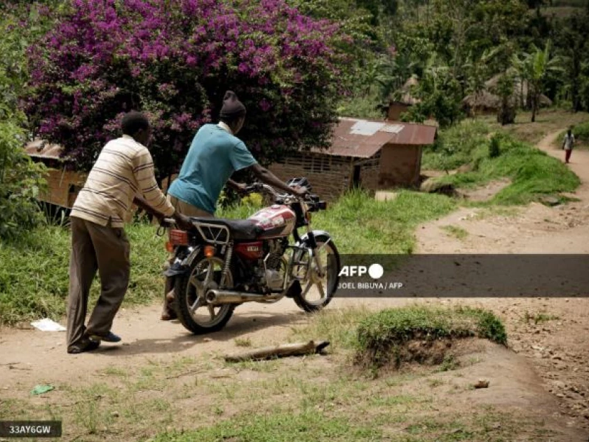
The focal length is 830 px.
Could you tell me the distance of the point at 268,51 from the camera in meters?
14.2

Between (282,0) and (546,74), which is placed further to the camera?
(546,74)

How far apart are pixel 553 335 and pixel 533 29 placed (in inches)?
1830

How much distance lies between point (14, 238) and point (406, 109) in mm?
32389

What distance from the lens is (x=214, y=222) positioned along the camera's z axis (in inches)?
272

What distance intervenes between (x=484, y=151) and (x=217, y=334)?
2518 cm

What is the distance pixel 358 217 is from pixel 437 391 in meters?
7.73

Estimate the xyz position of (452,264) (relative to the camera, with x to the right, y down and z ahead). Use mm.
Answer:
(2082, 568, 10950)

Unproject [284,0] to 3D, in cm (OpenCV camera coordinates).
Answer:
(-19, -414, 1563)

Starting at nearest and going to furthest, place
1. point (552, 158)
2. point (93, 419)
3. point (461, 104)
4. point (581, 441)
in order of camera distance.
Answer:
point (581, 441)
point (93, 419)
point (552, 158)
point (461, 104)

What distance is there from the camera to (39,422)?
15.9 feet

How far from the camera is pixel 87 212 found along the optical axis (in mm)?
6241

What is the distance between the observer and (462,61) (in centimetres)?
4236

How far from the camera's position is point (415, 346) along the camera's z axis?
581 centimetres

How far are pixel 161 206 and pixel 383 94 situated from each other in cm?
3740

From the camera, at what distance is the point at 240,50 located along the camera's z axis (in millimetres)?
14236

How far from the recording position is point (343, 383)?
5566mm

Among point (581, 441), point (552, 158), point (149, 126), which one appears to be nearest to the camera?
point (581, 441)

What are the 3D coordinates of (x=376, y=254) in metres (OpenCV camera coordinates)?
(1.05, 0.42, 10.61)

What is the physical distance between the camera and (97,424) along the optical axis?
4799 millimetres

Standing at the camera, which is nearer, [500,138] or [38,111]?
[38,111]

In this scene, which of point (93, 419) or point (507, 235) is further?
point (507, 235)

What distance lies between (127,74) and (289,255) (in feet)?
24.9
